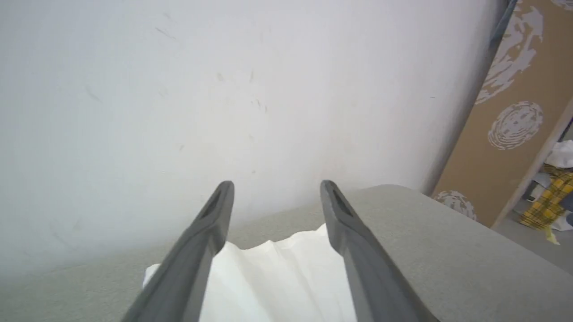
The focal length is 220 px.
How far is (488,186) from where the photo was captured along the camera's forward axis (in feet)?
2.69

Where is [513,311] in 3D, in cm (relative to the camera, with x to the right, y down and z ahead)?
(32.2, 21.8, 28.6)

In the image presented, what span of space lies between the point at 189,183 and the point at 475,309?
520 mm

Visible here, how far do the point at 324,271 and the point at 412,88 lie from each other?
63.9 cm

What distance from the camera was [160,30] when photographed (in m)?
0.34

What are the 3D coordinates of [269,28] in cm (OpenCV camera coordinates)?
(-3.0, -24.2, 41.7)

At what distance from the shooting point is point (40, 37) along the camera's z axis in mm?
273

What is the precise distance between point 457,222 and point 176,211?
0.61 m

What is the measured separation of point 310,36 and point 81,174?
19.77 inches

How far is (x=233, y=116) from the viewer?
45.5cm

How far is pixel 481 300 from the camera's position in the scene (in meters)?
0.30

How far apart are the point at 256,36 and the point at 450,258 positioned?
0.52m

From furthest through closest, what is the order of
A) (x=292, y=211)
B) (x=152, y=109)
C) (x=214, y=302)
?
1. (x=292, y=211)
2. (x=152, y=109)
3. (x=214, y=302)

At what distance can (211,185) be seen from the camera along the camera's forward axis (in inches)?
19.71

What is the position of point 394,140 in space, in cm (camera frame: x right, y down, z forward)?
(38.0, -5.5, 76.5)

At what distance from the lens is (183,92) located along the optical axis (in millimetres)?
390

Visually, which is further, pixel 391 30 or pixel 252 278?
pixel 391 30

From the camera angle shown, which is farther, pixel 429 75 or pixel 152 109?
pixel 429 75

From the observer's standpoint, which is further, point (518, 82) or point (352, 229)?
point (518, 82)

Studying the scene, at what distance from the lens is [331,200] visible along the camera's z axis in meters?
0.09

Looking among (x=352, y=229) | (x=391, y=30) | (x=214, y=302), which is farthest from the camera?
(x=391, y=30)

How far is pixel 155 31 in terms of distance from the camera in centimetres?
33.4

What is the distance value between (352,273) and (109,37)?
0.42 metres
